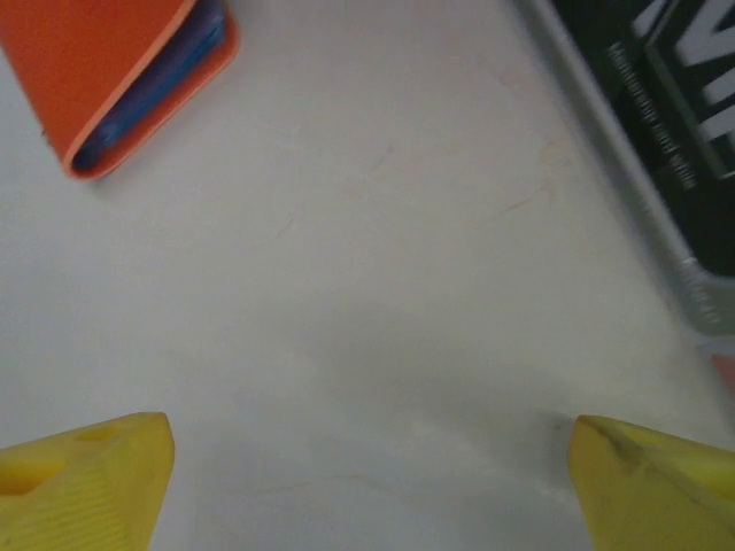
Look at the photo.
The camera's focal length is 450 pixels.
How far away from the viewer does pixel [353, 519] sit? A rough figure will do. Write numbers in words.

thirteen centimetres

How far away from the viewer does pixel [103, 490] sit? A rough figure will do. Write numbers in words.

seven centimetres

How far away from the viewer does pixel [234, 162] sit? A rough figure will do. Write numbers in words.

thirteen centimetres

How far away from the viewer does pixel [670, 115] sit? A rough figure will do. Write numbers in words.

nine centimetres

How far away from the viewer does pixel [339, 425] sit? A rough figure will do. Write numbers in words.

twelve centimetres

